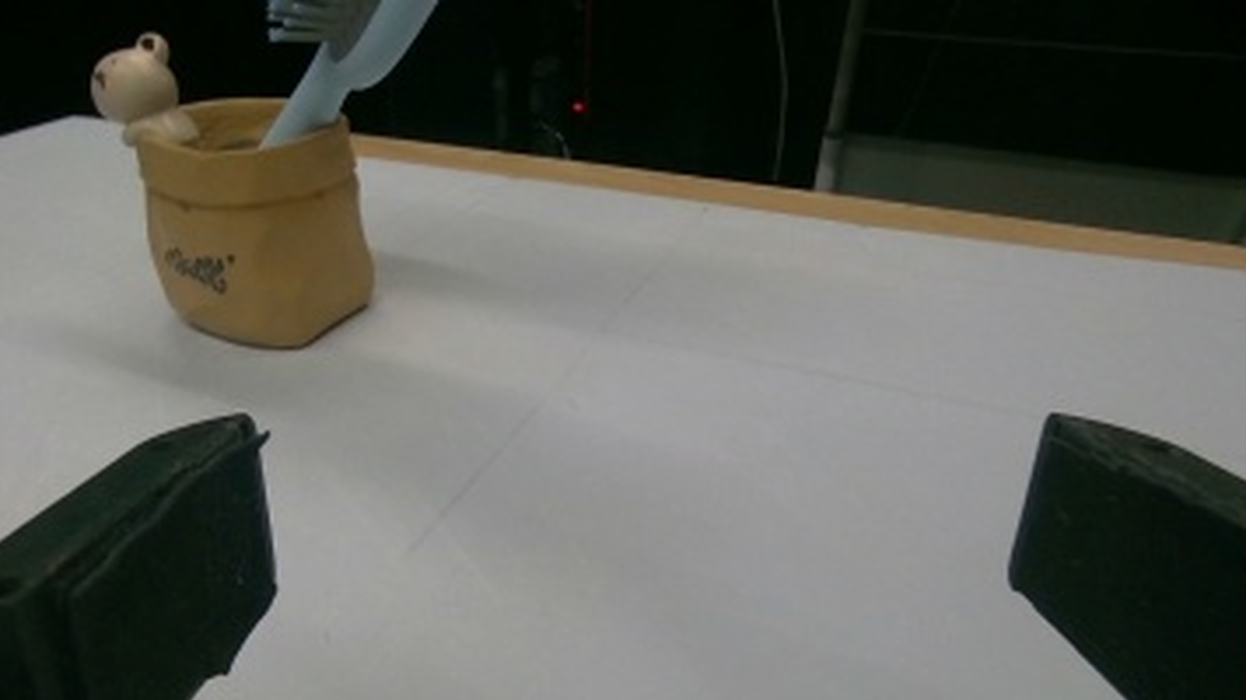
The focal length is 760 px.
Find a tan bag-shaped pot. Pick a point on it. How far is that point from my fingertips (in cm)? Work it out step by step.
Where the fingertips would meet: pixel (636, 464), depth ≈ 11.2 cm
Tan bag-shaped pot: pixel (260, 253), depth ≈ 27.0 cm
Forward = object depth - fingertip depth = 27.0 - 11.2 = 15.8 cm
Right of the fingertips ≈ -12.1 cm
Down from the fingertips ≈ -6.6 cm
Distance = √(forward² + right² + down²) = √(15.8² + (-12.1)² + (-6.6)²) = 21.0 cm
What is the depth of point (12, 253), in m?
0.38
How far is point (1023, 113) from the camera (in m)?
1.43
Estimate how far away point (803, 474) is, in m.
0.23
